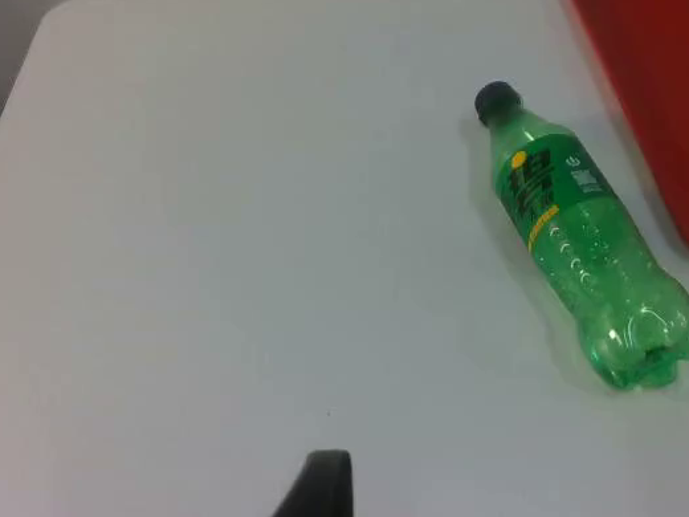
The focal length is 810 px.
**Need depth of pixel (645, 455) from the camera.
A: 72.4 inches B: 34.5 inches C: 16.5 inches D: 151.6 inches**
C

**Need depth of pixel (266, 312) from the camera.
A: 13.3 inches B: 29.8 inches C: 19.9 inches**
C

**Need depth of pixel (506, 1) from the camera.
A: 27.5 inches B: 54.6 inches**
A

